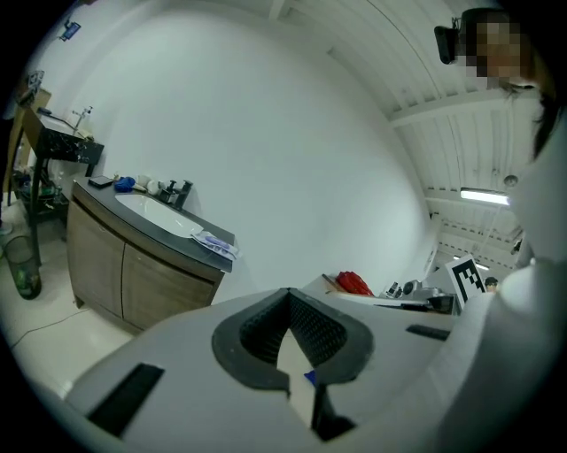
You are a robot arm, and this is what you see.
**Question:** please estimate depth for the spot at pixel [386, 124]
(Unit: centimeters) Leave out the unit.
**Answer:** 124

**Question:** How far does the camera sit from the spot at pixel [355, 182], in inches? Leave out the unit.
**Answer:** 47

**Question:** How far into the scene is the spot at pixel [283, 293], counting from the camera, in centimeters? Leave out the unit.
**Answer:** 10

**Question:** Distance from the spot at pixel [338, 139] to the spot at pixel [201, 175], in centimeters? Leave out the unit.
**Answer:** 116

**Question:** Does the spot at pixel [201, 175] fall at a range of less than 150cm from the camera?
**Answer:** yes

